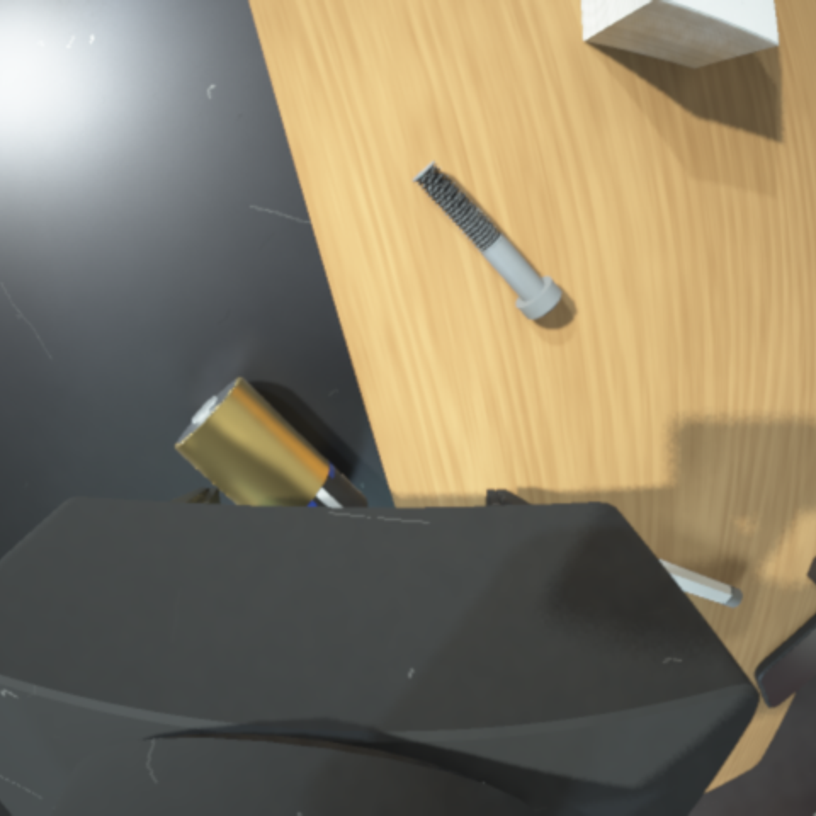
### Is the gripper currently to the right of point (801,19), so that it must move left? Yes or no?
No

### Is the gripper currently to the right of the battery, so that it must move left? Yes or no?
Yes

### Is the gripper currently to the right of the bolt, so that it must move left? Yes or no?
No

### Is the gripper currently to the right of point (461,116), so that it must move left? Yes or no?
No

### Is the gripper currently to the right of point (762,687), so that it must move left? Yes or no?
No

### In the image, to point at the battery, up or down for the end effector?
Up

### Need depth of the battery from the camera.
Approx. 0.126 metres

